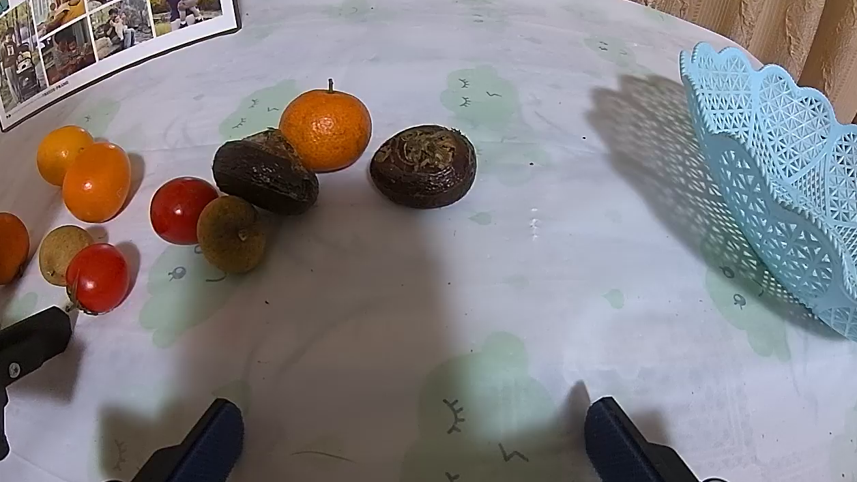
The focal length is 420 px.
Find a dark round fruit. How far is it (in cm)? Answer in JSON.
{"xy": [424, 167], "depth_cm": 14.9}
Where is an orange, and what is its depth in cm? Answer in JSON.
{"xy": [325, 124], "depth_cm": 15.5}
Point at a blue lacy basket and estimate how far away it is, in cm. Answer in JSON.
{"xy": [746, 114], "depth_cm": 18.1}
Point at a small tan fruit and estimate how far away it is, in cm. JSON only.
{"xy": [64, 241], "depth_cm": 13.0}
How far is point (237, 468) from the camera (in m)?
0.10
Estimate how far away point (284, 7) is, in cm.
33.6
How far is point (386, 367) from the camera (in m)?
0.12
